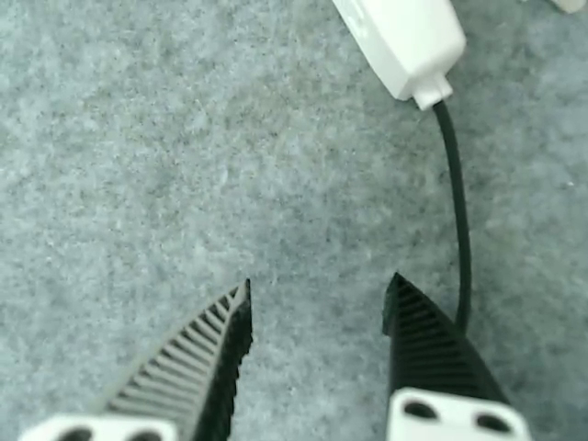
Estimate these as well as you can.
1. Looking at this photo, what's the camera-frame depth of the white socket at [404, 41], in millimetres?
116
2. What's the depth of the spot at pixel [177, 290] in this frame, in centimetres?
14.7
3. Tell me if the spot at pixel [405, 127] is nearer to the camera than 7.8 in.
yes
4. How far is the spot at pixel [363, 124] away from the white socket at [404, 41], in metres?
0.033
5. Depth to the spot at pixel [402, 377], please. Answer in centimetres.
8.7
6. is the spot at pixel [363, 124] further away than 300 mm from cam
no
